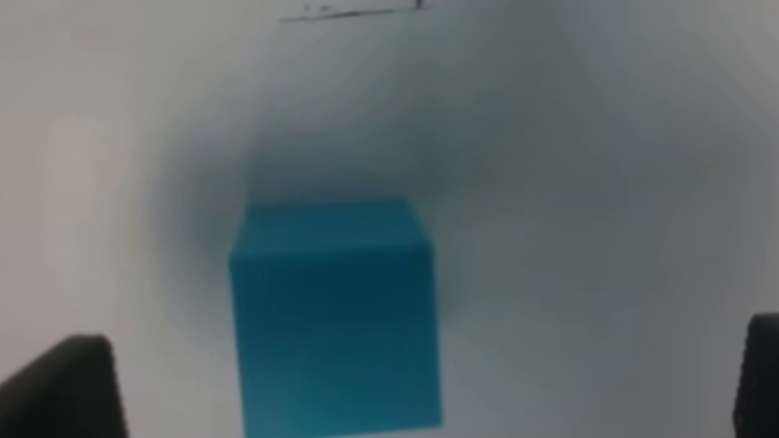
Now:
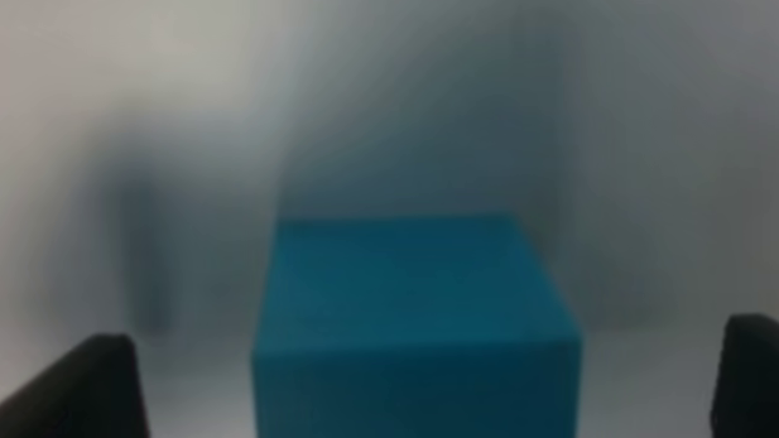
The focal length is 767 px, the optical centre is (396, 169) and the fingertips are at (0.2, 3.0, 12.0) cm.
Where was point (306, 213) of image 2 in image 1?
[267, 205]
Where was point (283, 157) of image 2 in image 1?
[249, 164]
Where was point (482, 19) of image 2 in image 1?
[378, 69]
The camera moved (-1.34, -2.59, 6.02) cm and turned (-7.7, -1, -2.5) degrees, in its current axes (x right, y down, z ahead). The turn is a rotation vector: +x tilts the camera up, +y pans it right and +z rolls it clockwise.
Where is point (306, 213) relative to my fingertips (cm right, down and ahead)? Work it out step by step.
In image 1: (267, 205)
Lens distortion: small
With the camera's turn undone = (267, 205) rotated by (7.7, 1, 2.5) degrees = (281, 96)
Disparity in y = 96 - 213 = -117 px
Pixels from centre = 96 - 169 = -73 px
Depth = (focal length * move down - pixels from centre * move ahead) / disparity = (767 * (-2.59) - (-73) * 6.02) / (-117) = (-1986.53 - (-439.46)) / (-117) = -1547.07 / (-117) = 13.2 cm
Right of the camera = (x - centre x) * depth / focal length = (306 - 396) * 13.2 / 767 = -1.5 cm
Down from the camera = (y - centre y) * depth / focal length = (213 - 169) * 13.2 / 767 = 0.8 cm
Offset = (right, down, depth) - fingertips = (-1.5, 0.8, 13.2) - (0.2, 3.0, 12.0) = (-1.7, -2.2, 1.2) cm
Between the fingers? no
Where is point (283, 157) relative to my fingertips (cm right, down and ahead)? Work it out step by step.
In image 1: (249, 164)
Lens distortion: small
With the camera's turn undone = (249, 164) rotated by (7.7, 1, 2.5) degrees = (264, 54)
Disparity in y = 54 - 157 = -103 px
Pixels from centre = 54 - 169 = -115 px
Depth = (focal length * move down - pixels from centre * move ahead) / disparity = (767 * (-2.59) - (-115) * 6.02) / (-103) = (-1986.53 - (-692.3)) / (-103) = -1294.23 / (-103) = 12.6 cm
Right of the camera = (x - centre x) * depth / focal length = (283 - 396) * 12.6 / 767 = -1.9 cm
Down from the camera = (y - centre y) * depth / focal length = (157 - 169) * 12.6 / 767 = -0.2 cm
Offset = (right, down, depth) - fingertips = (-1.9, -0.2, 12.6) - (0.2, 3.0, 12.0) = (-2.1, -3.2, 0.6) cm
Between the fingers? no
